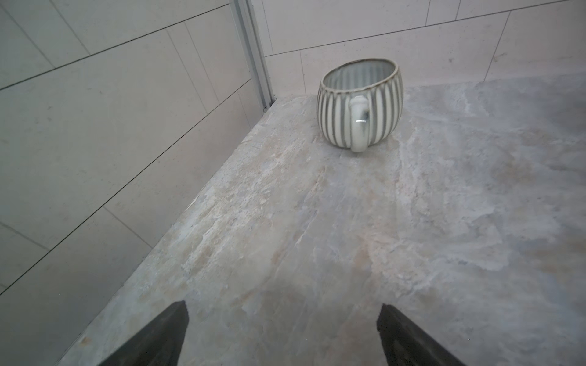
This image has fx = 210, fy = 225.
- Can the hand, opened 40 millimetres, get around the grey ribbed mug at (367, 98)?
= no
